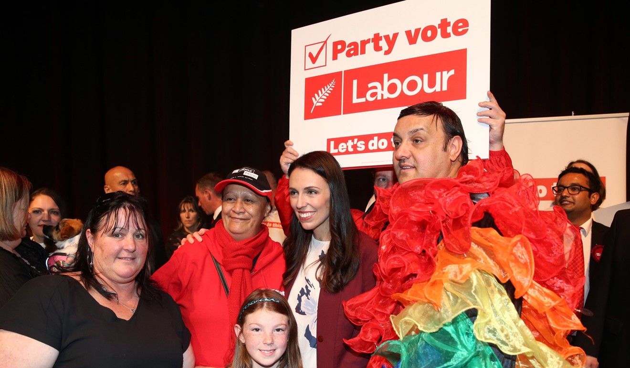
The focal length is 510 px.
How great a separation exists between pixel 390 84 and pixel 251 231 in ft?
3.54

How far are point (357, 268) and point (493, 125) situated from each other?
0.87m

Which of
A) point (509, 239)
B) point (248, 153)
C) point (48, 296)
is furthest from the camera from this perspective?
point (248, 153)

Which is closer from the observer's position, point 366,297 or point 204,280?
point 366,297

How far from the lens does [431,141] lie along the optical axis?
6.63 ft

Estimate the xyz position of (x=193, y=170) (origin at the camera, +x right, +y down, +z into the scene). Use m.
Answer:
(-1.53, -0.17, 6.43)

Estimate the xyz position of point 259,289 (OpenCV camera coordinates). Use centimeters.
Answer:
(-26, 50, 243)

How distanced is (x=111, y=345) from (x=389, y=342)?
109 cm

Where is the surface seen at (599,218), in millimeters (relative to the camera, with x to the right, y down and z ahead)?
(2303, 280, 4133)

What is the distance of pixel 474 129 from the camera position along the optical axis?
2.22 metres

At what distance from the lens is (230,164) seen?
20.6 feet

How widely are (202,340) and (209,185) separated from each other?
313 cm

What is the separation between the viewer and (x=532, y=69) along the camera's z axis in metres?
5.05

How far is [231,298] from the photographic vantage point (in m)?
2.61

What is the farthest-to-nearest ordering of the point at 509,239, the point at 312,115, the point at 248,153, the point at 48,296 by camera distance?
the point at 248,153 → the point at 312,115 → the point at 48,296 → the point at 509,239

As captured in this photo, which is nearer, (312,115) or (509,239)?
(509,239)

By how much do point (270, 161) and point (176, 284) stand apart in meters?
3.45

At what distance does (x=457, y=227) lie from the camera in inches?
64.2

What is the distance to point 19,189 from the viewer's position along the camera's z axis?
2.55 m

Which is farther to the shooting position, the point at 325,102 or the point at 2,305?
the point at 325,102

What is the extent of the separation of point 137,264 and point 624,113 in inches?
149

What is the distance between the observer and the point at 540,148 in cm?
430

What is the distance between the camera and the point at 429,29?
93.4 inches
